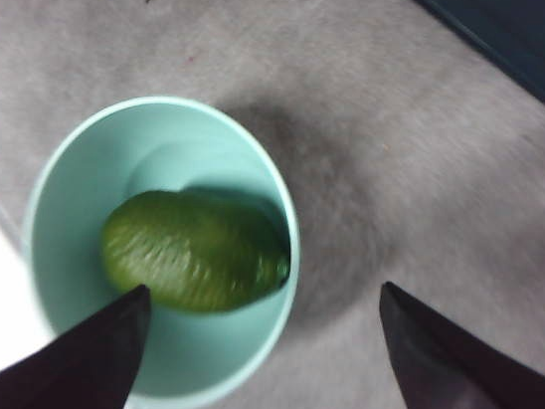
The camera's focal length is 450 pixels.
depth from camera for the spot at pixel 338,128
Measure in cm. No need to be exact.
21 cm, roughly.
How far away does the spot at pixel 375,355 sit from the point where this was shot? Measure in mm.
205 mm or so.
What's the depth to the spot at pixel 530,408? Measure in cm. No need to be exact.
Close to 7 cm.
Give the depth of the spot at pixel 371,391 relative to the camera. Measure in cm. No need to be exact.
The camera is 21 cm from the spot at pixel 371,391.
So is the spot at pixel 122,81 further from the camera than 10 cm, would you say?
yes
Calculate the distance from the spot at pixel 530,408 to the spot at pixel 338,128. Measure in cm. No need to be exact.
It comes to 15 cm.
